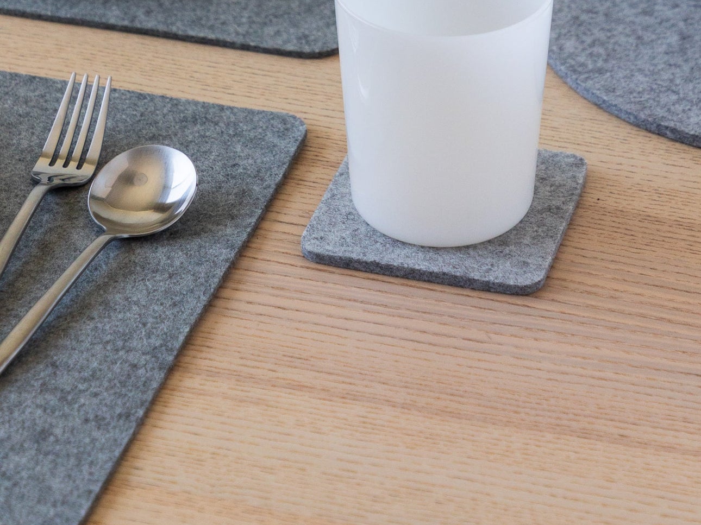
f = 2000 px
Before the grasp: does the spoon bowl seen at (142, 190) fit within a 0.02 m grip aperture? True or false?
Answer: False.
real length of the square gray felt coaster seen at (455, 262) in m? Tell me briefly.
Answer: Around 0.099 m long.
